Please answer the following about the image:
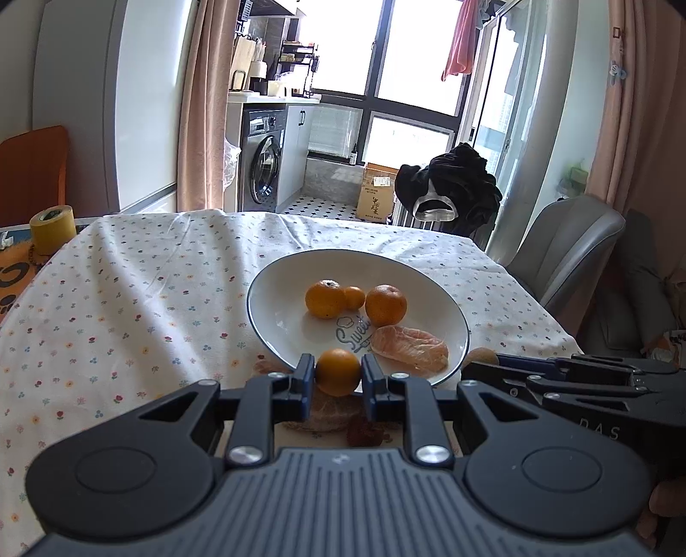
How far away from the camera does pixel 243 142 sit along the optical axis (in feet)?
4.923

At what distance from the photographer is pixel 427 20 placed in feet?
6.289

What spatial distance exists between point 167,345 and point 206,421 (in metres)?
0.195

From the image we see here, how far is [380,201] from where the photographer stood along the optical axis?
246.6cm

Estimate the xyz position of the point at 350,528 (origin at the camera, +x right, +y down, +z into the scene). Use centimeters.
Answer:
(0.2, 3.9, 4.1)

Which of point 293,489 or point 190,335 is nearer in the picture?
point 293,489

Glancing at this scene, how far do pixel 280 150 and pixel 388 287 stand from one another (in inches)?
78.83

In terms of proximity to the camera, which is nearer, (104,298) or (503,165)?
(104,298)

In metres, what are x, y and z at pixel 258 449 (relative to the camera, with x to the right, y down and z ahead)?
(-0.017, 0.036, 0.061)

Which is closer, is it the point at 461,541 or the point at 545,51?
the point at 461,541

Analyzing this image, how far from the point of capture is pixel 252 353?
0.265 m

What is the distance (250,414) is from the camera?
2.94 inches

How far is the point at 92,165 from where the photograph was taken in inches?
27.79

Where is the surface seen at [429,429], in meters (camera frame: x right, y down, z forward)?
(0.022, 0.034, 0.069)

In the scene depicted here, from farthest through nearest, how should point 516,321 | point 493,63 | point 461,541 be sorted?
point 493,63, point 516,321, point 461,541

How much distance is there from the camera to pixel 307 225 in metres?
0.512

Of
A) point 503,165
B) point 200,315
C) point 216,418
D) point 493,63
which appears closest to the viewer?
point 216,418

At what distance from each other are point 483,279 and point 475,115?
2.199m

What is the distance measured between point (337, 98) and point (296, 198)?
988 mm

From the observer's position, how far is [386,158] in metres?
2.748

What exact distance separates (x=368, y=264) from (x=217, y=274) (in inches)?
7.03

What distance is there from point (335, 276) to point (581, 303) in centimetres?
124.4

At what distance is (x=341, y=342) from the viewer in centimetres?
29.2
